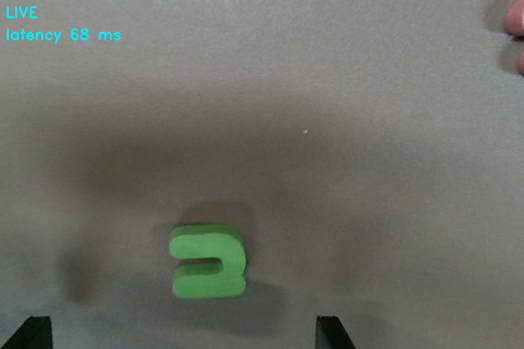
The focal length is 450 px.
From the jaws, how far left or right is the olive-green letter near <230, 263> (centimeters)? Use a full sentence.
Measured left/right from the fingertips, the olive-green letter near <230, 263> sits 1.6 cm right.
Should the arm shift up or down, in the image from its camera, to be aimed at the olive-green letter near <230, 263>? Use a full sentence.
In the camera picture, the vertical way to aim at the olive-green letter near <230, 263> is up.
